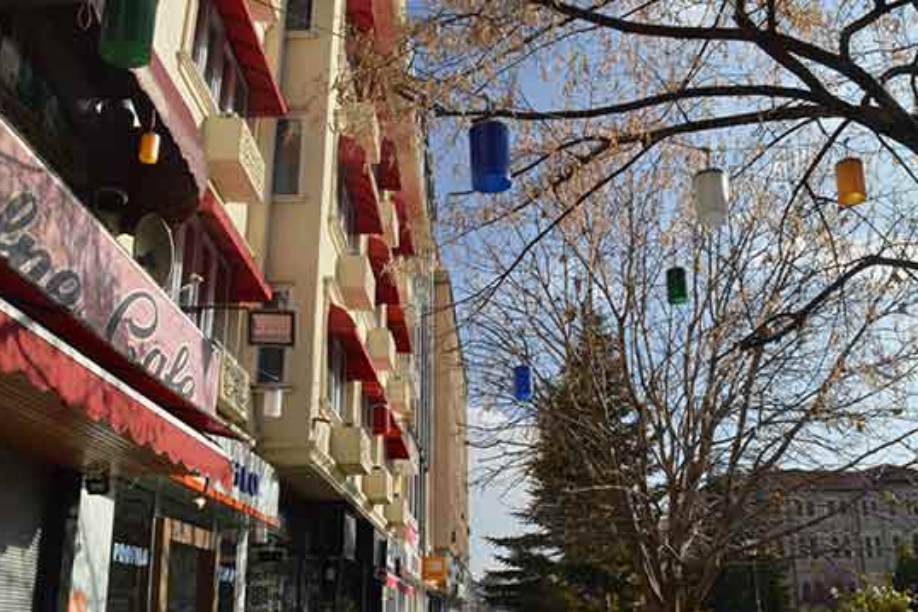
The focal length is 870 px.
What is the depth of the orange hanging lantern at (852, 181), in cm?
650.8
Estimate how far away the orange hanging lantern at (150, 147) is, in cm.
814.1
